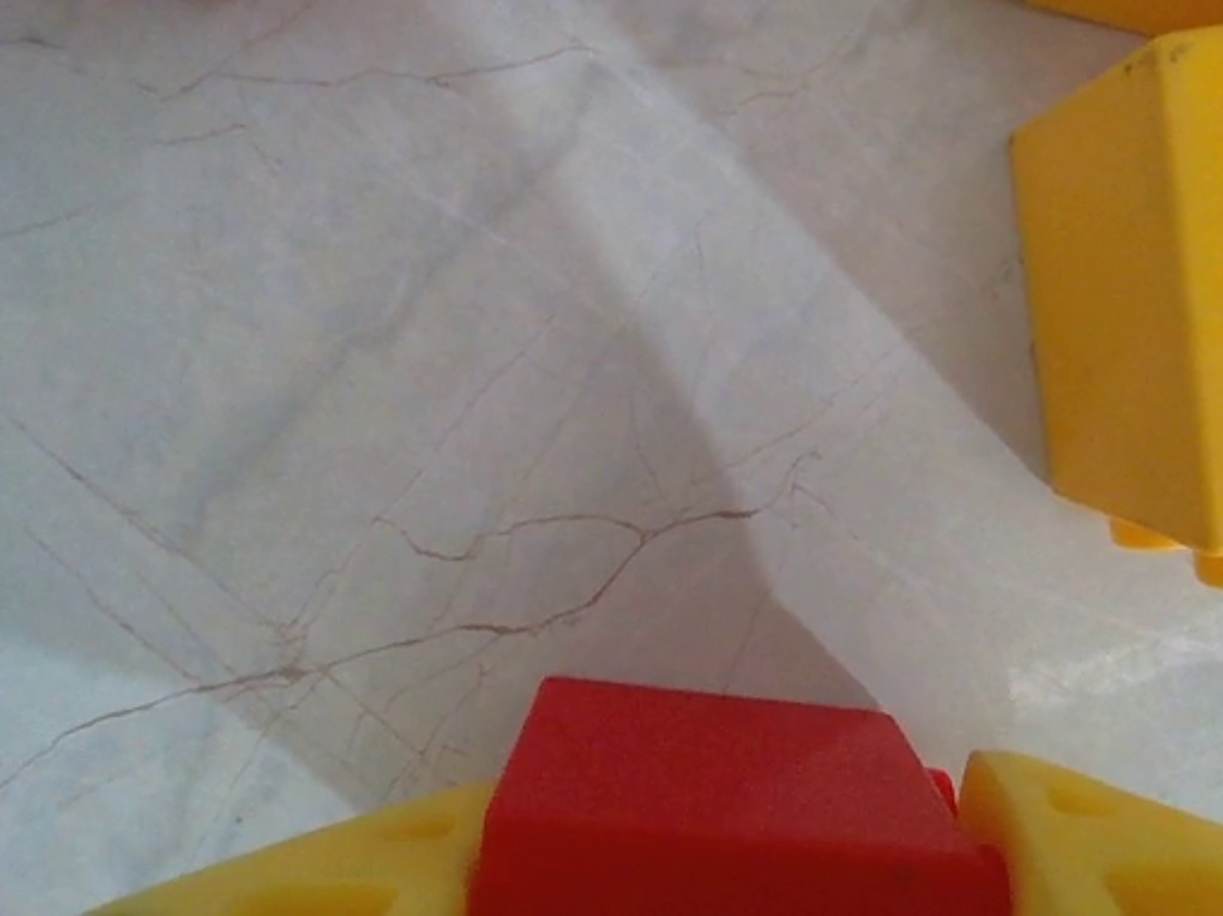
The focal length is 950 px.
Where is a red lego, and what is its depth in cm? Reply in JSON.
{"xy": [715, 866], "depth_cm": 6.9}
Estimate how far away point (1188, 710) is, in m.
0.10
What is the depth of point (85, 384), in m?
0.10
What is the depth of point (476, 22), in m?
0.09
